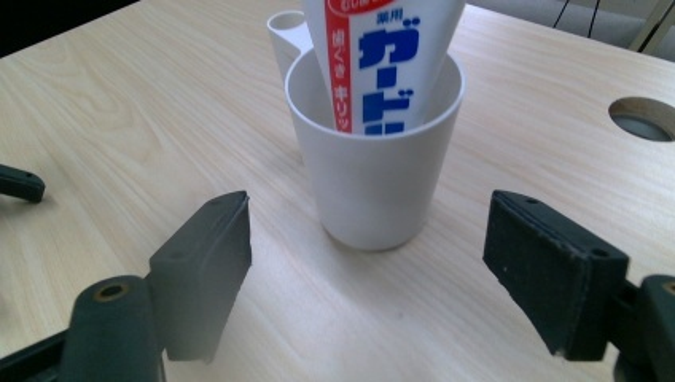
[INFO] farther item, the toothpaste tube near column 382, row 66 vs pixel column 612, row 166: pixel column 612, row 166
[INFO] farthest of pixel column 432, row 105 and the white cup near column 374, row 152: pixel column 432, row 105
[INFO] pixel column 241, row 175 camera depth (millimeters): 251
[INFO] Euclidean distance the white cup near column 374, row 152 to the toothpaste tube near column 382, row 66 (millimeters): 31
